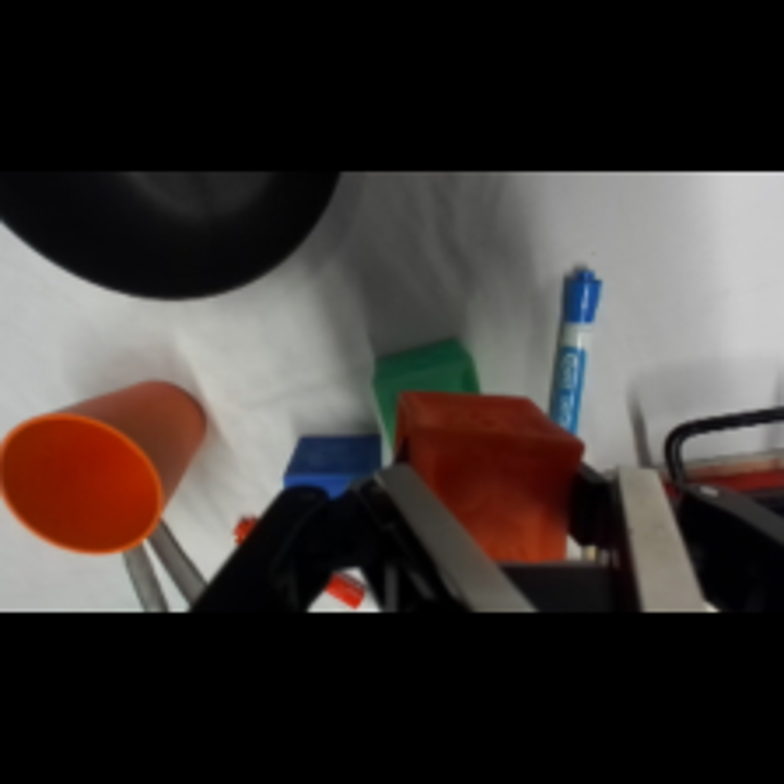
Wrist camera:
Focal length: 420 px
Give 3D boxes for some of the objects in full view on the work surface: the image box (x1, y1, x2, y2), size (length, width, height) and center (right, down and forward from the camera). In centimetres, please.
blue marker: [550, 270, 602, 434], [9.5, 1.9, 1.6], [11.0, -2.5, 25.8] cm

